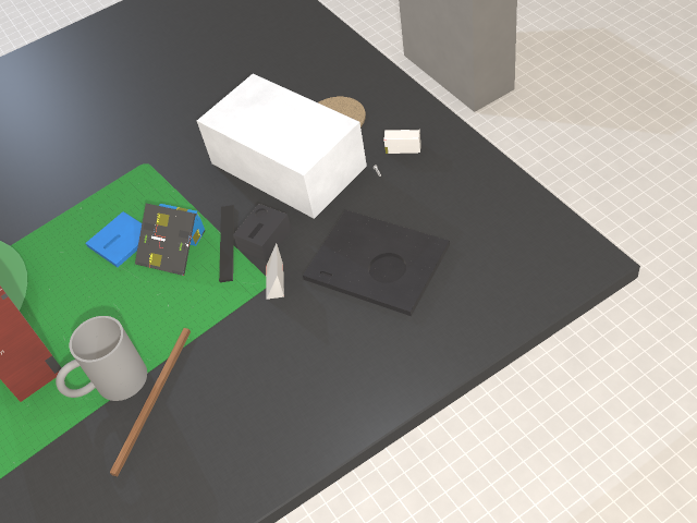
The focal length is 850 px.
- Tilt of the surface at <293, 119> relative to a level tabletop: 0°
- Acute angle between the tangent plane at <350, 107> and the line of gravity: 90°
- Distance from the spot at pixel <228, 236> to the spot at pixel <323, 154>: 7 in
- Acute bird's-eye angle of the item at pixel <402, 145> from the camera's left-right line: 5°
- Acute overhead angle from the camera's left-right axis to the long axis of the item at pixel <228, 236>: 86°
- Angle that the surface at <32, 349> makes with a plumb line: 0°
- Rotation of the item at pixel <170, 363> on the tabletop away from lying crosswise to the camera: 72°
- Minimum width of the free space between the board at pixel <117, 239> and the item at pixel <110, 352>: 6 in
